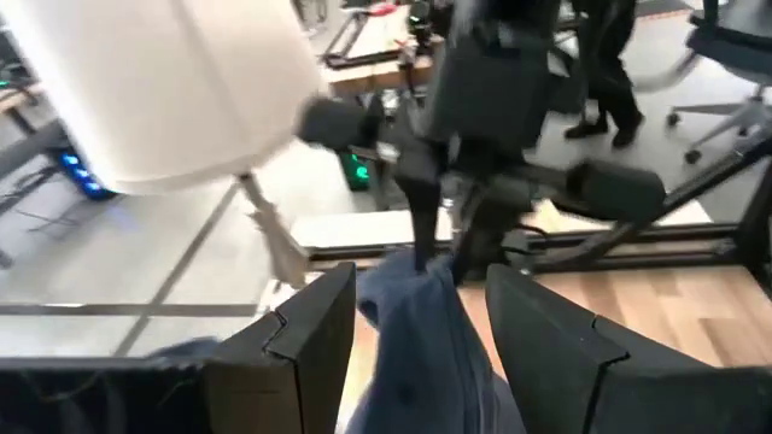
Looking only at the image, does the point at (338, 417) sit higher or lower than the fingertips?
lower
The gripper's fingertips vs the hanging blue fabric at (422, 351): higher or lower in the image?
higher
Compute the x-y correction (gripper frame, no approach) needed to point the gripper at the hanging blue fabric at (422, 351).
6 mm right, 66 mm down
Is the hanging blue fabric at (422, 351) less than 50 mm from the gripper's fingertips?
no
